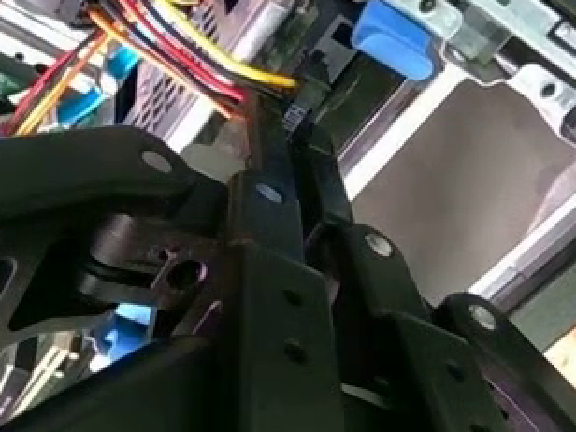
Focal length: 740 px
(1) Estimate the distance between the camera and point (81, 288). Answer in centimeters. Round it.
Solution: 11 centimeters
(2) Compared with point (554, 40), is point (558, 386) farther from the camera?
Solution: No
(3) Tell me the distance between point (28, 150) and point (302, 186). Answer in centimeters. Round it.
Solution: 6 centimeters
(4) Find the depth of point (302, 186). Answer in centimeters. Round it.
Solution: 15 centimeters
